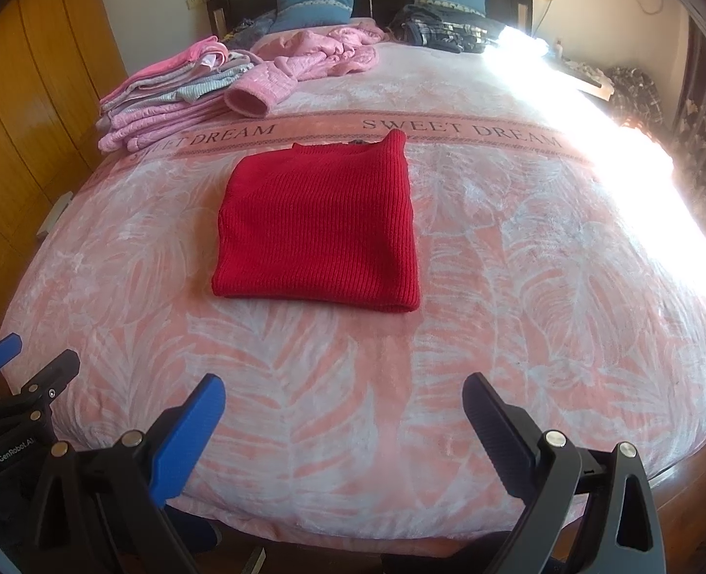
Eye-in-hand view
[request] depth of the crumpled pink garment at x=320, y=57
Report lengths in mm. Leave out the unit.
[reply] 711
[request] Tell me the distance from the camera to the red knitted sweater at x=320, y=224. Report lengths in mm. Leave out the unit.
[reply] 309
[request] How far does the crumpled pink garment at x=320, y=57 sit from the red knitted sweater at x=320, y=224? Report lengths in mm. Leave out the unit.
[reply] 758
[request] Taking depth into account, what's the distance between the pink leaf-patterned blanket at x=514, y=268 and the surface at x=164, y=174? Report lengths in mm. Leave out the unit.
[reply] 611
[request] Tell me how far into the scene the pink leaf-patterned blanket at x=514, y=268 sits, measured from the camera. Report lengths in mm. Leave out the unit.
[reply] 306
[request] What's the camera depth reading for the surface at x=240, y=313? Report lengths in mm. Leave out the unit.
[reply] 293
[request] Length of the straight line joining the surface at x=109, y=300 and the surface at x=446, y=532? Report lengths in mm. Leave out the unit.
[reply] 477
[request] How much farther than the surface at x=298, y=267 is the surface at x=164, y=174 from the camera? Report lengths in mm. Leave out the unit.
[reply] 182
